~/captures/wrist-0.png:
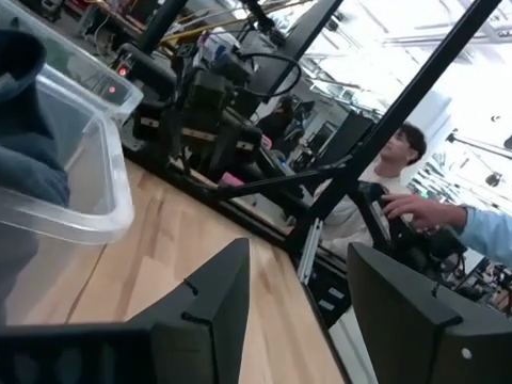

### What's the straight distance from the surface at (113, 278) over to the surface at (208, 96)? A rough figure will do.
Roughly 27 centimetres.

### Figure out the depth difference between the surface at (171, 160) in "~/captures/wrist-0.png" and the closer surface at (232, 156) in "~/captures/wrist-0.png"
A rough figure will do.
It's 22 centimetres deeper.

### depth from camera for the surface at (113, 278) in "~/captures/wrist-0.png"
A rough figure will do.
That's 37 centimetres.

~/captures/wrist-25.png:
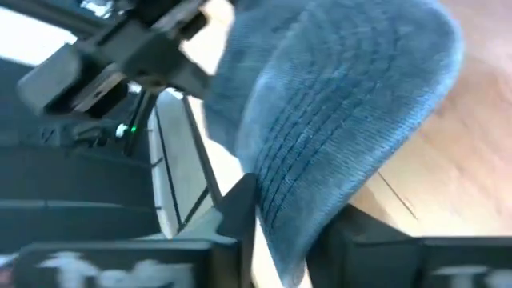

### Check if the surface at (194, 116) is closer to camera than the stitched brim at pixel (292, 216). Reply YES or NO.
NO

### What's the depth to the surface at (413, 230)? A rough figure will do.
14 centimetres.

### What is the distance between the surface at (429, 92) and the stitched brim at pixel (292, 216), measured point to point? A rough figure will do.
5 centimetres or so.

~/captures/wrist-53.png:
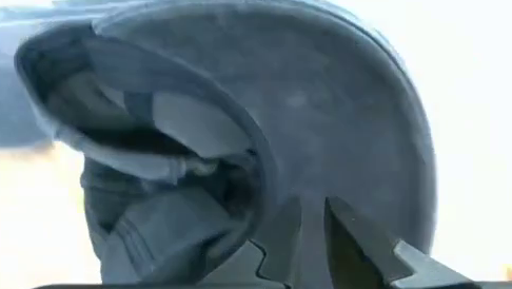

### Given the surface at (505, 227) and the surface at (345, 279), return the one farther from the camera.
My answer is the surface at (505, 227).

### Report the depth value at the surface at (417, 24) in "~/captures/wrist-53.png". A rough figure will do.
27 centimetres, roughly.

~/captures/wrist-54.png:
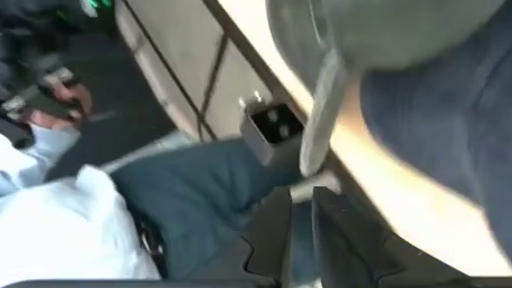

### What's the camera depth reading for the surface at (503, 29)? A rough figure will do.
18 centimetres from the camera.

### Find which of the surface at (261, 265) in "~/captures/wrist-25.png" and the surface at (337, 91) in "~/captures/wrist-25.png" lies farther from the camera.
The surface at (261, 265) in "~/captures/wrist-25.png", by depth.

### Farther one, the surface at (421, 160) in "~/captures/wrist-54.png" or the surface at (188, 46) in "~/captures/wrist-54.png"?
The surface at (188, 46) in "~/captures/wrist-54.png" is more distant.

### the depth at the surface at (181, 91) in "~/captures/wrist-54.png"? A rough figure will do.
254 centimetres.

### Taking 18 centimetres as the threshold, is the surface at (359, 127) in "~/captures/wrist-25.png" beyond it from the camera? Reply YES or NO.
NO

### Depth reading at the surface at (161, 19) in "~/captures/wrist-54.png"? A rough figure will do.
244 centimetres.

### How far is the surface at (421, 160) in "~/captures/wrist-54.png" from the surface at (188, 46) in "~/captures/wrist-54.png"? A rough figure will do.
I'd say 216 centimetres.

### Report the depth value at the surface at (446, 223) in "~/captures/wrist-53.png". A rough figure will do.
Roughly 25 centimetres.

